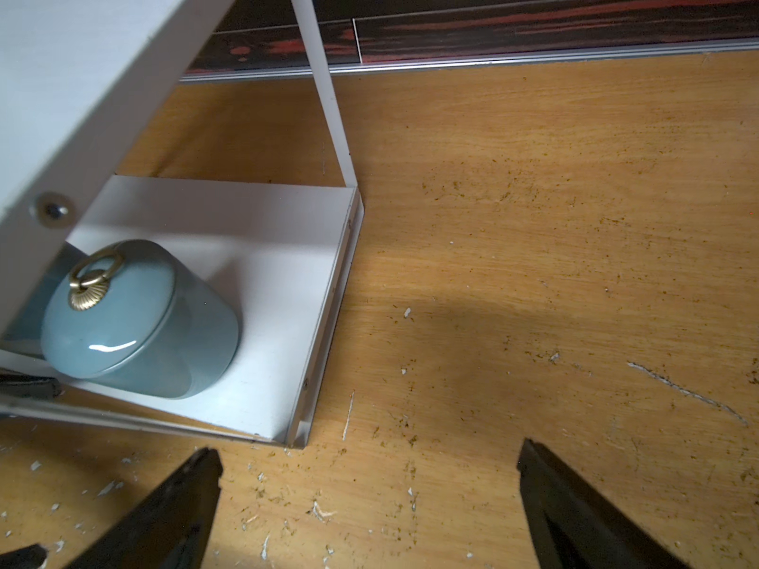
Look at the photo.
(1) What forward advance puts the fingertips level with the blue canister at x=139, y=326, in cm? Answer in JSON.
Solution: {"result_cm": 7.1}
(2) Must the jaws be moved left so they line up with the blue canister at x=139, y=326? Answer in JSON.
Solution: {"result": true}
